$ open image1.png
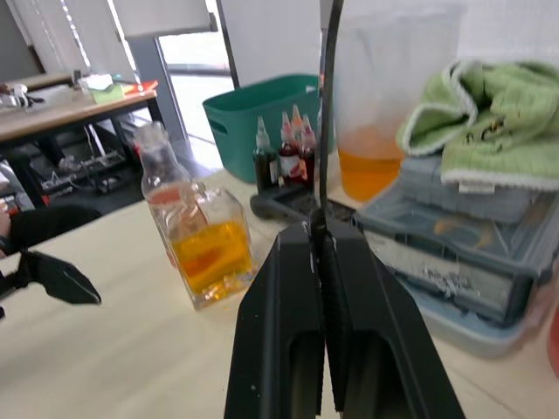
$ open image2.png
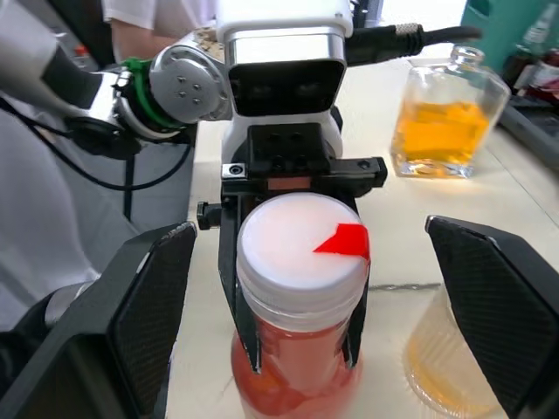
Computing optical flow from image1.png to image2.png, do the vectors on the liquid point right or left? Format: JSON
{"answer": "right"}
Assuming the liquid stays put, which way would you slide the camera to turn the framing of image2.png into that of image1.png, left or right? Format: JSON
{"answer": "right"}
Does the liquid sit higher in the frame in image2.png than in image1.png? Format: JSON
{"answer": "yes"}
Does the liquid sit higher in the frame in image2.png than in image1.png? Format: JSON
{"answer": "yes"}
